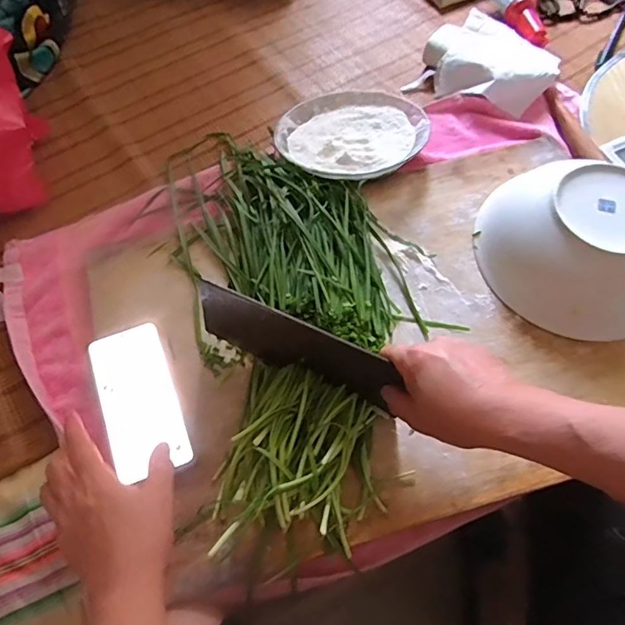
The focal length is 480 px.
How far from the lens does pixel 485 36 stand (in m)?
0.67

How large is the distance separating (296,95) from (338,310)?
35.5cm

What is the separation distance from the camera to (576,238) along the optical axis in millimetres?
466

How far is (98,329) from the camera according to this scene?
495 mm

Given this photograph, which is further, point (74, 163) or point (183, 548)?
point (74, 163)

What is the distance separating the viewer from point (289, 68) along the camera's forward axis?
70.8 cm

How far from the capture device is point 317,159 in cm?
57.3

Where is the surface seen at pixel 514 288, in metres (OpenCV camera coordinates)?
(0.200, -0.022, 0.495)

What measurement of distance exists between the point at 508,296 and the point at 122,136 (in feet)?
1.71

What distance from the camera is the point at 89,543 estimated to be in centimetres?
32.6

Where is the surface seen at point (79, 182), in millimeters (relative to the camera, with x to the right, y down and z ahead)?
(-296, -163, 605)

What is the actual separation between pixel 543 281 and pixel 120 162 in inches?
20.53

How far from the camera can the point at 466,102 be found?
646 mm

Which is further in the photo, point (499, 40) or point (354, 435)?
point (499, 40)

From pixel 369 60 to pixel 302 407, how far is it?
1.804 ft

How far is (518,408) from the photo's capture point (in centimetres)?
32.1

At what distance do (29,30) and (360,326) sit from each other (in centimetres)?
65.0

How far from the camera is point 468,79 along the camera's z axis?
25.60 inches

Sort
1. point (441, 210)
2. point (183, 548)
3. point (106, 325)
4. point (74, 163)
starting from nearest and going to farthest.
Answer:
point (183, 548), point (106, 325), point (441, 210), point (74, 163)

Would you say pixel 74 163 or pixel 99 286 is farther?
pixel 74 163

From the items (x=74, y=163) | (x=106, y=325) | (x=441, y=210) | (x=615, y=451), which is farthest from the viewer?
(x=74, y=163)

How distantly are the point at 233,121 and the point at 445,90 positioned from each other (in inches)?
11.11

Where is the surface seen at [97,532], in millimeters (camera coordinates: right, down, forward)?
(-156, 159, 326)
